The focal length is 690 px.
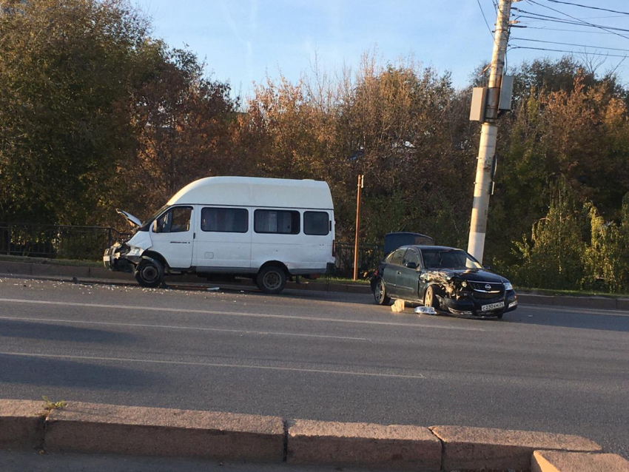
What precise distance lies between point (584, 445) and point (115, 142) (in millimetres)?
21284

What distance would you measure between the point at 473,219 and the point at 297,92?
15796mm

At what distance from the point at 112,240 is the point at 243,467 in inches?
709

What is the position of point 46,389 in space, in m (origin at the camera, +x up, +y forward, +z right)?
(-1.44, 6.46, -2.52)

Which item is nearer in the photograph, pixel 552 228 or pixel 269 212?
pixel 269 212

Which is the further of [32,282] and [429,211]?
[429,211]

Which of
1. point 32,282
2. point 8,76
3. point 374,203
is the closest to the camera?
point 32,282

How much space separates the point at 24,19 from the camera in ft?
72.9

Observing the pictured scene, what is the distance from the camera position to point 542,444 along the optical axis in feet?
16.6

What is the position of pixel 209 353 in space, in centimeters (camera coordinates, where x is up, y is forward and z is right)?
(-146, 858, -131)

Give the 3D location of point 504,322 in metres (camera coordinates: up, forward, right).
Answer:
(-1.72, 13.61, 3.76)

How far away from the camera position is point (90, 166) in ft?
79.8

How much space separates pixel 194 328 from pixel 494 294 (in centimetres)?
624

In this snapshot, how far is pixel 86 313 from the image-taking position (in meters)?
11.3

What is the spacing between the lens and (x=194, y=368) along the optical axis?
7.65m

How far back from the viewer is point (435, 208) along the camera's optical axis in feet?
98.5

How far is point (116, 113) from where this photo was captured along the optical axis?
2325 cm

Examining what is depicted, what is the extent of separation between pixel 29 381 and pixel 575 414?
533 centimetres

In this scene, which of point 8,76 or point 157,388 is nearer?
point 157,388

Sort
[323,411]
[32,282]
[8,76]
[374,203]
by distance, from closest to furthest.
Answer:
[323,411] → [32,282] → [8,76] → [374,203]

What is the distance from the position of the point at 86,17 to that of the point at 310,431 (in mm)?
21702

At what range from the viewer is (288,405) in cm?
635

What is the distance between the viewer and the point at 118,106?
23.0 meters
